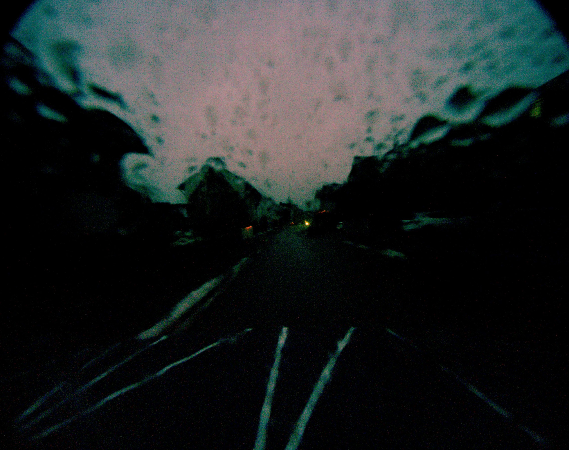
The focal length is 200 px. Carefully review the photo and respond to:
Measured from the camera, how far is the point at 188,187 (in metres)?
28.4

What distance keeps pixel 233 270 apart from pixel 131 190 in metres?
6.41

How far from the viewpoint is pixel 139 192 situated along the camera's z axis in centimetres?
931

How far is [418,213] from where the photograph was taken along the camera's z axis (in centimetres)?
1589

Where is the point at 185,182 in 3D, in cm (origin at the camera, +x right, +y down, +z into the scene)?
(-1413, -636, 2822)

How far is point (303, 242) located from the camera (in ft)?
57.5

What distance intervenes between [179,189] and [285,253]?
23813 millimetres

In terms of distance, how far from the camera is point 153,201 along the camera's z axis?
1010cm

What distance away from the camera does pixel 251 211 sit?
109ft

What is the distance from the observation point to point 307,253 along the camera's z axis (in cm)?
1142

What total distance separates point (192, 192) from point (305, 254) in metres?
23.5

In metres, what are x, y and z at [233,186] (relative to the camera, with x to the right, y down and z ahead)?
(-7.43, -5.85, 28.52)

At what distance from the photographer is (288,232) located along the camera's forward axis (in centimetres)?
3796

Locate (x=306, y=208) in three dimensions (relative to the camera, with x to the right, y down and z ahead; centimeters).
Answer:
(478, -422, 4580)

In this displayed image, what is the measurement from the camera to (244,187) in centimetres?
2858
